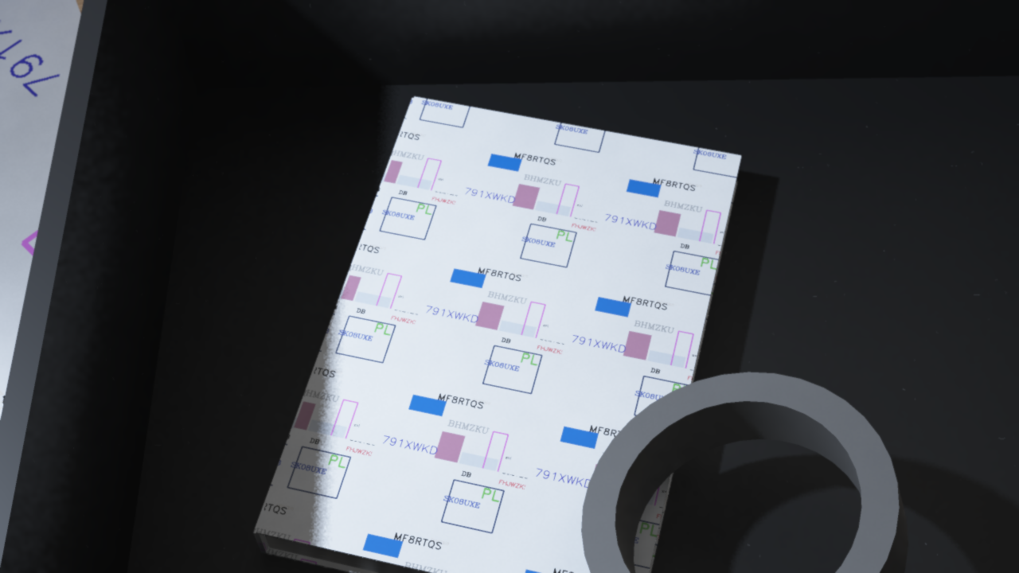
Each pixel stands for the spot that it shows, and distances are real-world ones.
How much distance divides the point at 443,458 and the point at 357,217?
12.0 cm

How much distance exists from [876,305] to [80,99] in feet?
0.953

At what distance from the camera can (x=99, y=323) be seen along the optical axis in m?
0.519

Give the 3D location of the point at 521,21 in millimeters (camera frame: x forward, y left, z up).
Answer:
(626, -5, 103)

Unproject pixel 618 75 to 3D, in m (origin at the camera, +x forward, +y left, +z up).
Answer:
(0.653, -0.044, 0.085)

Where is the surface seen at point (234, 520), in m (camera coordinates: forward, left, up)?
(0.557, 0.095, -0.081)

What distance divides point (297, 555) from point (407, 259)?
115mm

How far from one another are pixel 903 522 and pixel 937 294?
13.3 centimetres

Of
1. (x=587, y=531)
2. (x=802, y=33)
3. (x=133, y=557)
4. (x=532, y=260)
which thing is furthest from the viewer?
(x=802, y=33)

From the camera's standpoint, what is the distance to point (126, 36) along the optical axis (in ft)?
1.818

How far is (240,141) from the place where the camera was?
646 mm

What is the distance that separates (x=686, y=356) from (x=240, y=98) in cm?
21.9

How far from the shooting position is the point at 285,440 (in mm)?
573

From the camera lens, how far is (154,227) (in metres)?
0.590

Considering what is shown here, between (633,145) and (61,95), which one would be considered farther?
(61,95)

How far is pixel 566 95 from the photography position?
2.145 ft

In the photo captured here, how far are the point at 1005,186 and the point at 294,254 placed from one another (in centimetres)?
27.4

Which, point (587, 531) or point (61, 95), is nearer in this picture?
point (587, 531)

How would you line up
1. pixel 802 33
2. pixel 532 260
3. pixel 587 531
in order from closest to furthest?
1. pixel 587 531
2. pixel 532 260
3. pixel 802 33

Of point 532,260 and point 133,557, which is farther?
point 532,260

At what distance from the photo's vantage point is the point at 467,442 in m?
0.551

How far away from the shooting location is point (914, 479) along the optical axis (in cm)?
55.7

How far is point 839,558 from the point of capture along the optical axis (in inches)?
21.37
